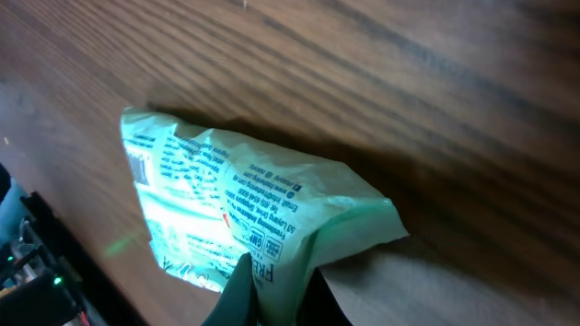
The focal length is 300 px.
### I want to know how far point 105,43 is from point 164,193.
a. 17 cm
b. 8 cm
b

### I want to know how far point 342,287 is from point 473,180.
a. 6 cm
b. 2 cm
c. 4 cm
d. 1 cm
a

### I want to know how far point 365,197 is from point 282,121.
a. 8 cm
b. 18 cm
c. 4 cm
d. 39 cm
c

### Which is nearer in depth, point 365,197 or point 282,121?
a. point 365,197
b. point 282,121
a

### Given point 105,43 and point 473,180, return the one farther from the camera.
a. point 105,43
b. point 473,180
a

